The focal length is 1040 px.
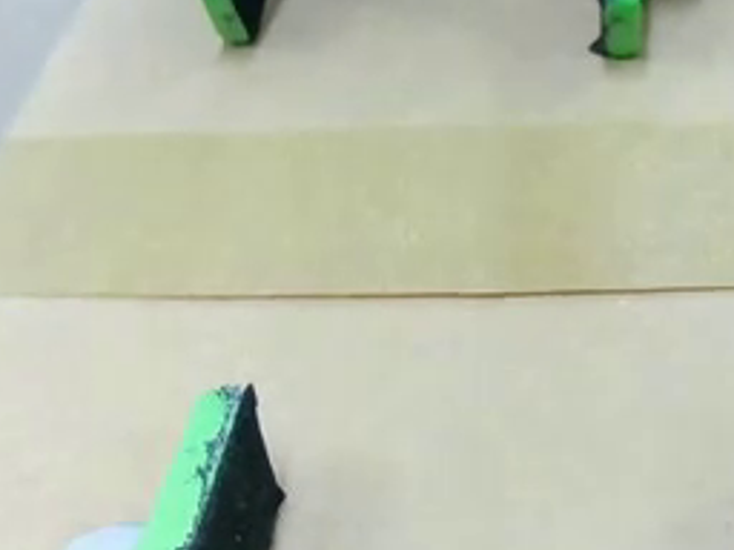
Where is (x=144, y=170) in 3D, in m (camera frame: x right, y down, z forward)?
(-0.045, -0.020, 0.207)

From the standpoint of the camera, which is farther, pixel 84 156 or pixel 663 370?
pixel 84 156

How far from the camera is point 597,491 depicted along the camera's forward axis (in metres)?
0.142

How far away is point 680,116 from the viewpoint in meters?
0.202

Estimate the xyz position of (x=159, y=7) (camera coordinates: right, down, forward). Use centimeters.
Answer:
(-5.5, -6.8, 26.1)

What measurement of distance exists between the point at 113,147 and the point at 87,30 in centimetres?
6.0

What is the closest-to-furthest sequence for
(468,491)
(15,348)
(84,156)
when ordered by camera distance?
1. (468,491)
2. (15,348)
3. (84,156)

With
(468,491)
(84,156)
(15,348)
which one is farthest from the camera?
(84,156)

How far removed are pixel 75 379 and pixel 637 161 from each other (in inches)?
4.40

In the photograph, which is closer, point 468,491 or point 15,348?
point 468,491

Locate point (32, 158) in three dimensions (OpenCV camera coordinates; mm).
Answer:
(-72, -23, 214)

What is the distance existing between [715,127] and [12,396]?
142 mm

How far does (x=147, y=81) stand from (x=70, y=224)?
0.162 ft

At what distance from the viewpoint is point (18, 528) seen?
0.499 ft

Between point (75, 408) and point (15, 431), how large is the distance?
1.1 cm

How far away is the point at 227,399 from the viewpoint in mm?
134

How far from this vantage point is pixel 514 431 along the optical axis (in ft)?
0.496

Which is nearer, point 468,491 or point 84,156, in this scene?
point 468,491

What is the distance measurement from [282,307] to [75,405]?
3.8 cm

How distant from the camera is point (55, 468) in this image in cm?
16.0

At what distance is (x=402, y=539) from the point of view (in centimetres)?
14.2

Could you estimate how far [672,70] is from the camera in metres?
0.213

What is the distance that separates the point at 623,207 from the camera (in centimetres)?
18.8
